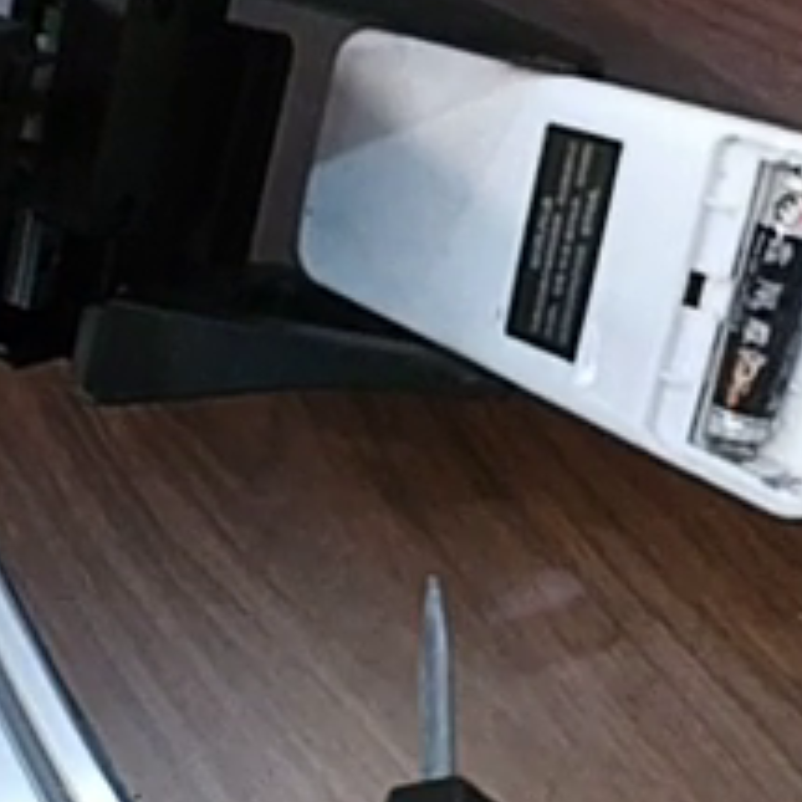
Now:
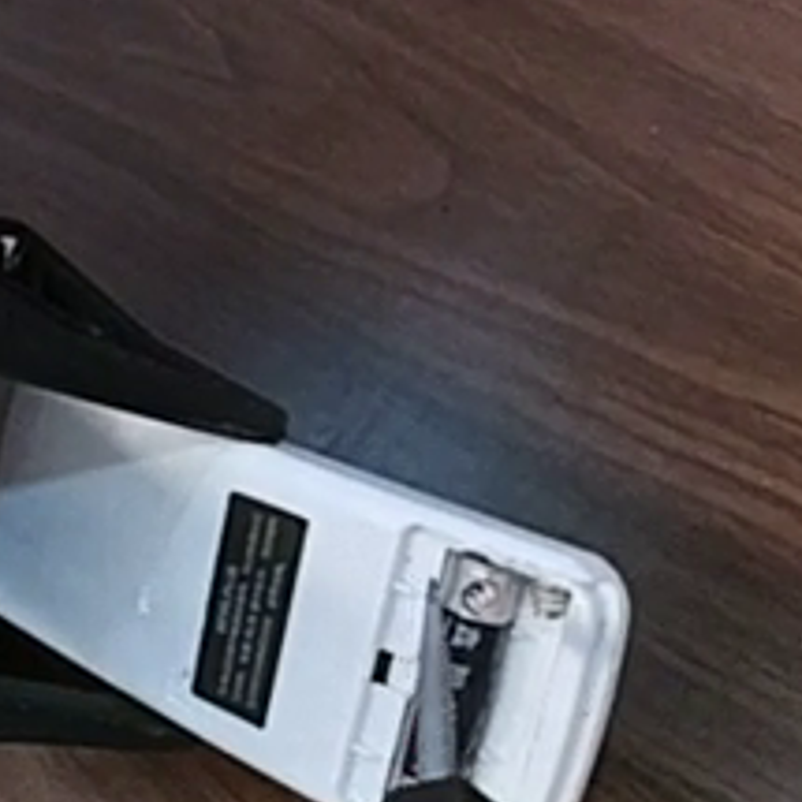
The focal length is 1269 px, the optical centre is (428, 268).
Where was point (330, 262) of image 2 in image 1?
[723, 28]
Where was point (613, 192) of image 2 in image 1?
out of view
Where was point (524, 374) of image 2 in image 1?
out of view
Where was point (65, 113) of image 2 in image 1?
out of view
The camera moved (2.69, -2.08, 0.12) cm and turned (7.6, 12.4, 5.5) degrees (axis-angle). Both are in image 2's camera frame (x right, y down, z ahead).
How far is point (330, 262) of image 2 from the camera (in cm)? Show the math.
Match in image 1: (723, 28)
Lens distortion: too large to triangulate
Depth ≈ 32.7 cm
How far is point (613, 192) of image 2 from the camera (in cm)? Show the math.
Match in image 1: out of view, so can't triangulate
Depth ≈ 31.5 cm
